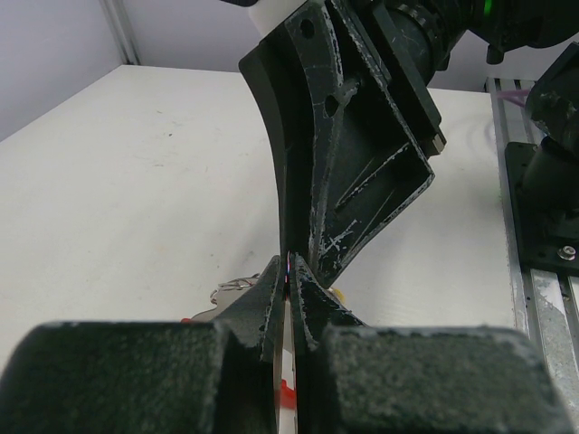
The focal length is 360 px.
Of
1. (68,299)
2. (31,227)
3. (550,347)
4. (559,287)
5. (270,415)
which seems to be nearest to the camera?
(270,415)

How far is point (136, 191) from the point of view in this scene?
17.07 inches

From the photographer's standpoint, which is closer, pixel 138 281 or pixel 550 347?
pixel 550 347

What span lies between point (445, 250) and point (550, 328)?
0.10 metres

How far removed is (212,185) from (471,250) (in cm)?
29.3

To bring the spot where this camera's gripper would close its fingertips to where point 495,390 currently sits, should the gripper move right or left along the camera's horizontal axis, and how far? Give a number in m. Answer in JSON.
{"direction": "right", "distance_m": 0.018}

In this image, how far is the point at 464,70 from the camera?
0.59 m

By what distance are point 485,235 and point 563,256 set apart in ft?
0.21

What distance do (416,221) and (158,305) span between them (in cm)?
26.5

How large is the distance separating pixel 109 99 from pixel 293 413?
27.00 inches

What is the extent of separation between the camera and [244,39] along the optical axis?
670mm

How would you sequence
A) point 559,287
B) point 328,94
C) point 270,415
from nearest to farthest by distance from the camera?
point 270,415 → point 328,94 → point 559,287

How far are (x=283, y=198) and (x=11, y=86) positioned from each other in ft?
2.03

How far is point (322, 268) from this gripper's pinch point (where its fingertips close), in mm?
18

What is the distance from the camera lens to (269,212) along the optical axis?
39.2cm

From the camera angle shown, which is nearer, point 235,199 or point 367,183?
point 367,183

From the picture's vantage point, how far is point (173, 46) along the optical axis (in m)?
0.73

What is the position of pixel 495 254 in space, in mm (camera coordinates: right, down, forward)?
(194, 32, 332)

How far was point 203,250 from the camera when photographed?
1.178ft

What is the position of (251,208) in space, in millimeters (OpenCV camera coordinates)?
(-43, -14, 398)

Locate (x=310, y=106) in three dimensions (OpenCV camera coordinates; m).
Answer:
(0.010, -0.055, 0.172)

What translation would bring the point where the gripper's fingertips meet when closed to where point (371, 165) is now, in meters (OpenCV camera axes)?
(0.040, -0.045, 0.024)

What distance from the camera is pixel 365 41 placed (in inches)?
6.07

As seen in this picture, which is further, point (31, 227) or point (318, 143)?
point (31, 227)

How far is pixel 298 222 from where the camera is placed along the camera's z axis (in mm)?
177

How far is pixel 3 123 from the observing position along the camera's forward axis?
55.9 centimetres

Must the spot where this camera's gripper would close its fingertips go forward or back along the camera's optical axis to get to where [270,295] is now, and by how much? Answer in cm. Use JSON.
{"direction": "back", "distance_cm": 5.1}
